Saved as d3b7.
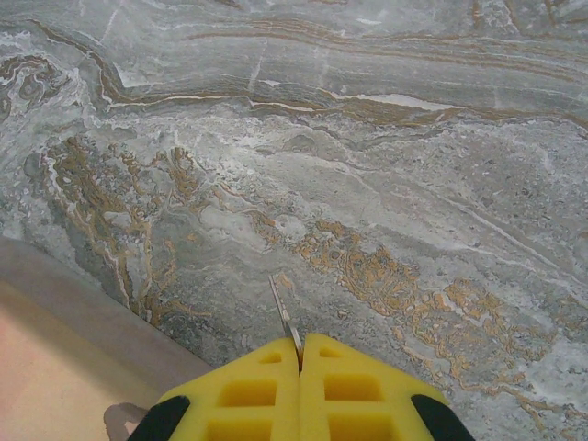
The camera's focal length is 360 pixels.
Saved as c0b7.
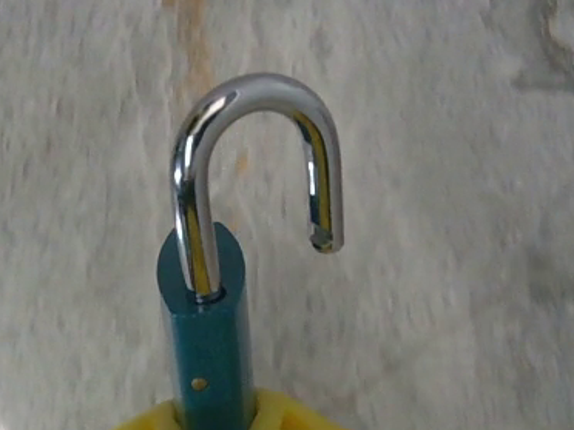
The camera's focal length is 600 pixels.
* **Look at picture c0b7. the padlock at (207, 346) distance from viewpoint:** 7.4 centimeters.
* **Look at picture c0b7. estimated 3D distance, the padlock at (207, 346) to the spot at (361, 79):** 8.1 centimeters.
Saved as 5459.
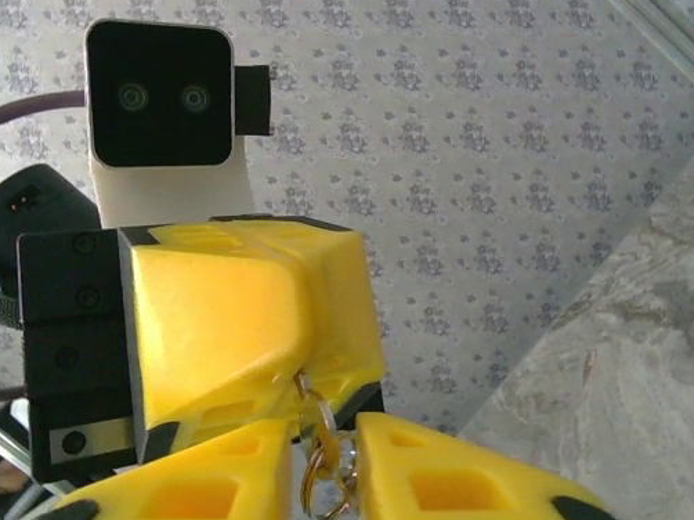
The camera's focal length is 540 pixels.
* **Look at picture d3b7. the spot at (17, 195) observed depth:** 20.1 centimeters.
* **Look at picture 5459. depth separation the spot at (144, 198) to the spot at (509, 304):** 63.8 centimeters.
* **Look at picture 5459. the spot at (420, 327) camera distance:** 78.4 centimeters.
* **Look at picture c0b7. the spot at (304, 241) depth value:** 12.8 centimeters.
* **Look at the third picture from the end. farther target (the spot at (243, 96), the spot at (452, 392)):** The spot at (243, 96).
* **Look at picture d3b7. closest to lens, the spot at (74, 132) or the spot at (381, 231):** The spot at (381, 231).
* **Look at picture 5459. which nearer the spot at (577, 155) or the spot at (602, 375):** The spot at (602, 375).
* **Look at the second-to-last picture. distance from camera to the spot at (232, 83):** 6.6 centimeters.
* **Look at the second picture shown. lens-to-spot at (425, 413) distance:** 12.4 centimeters.
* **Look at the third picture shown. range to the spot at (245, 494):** 6.7 centimeters.
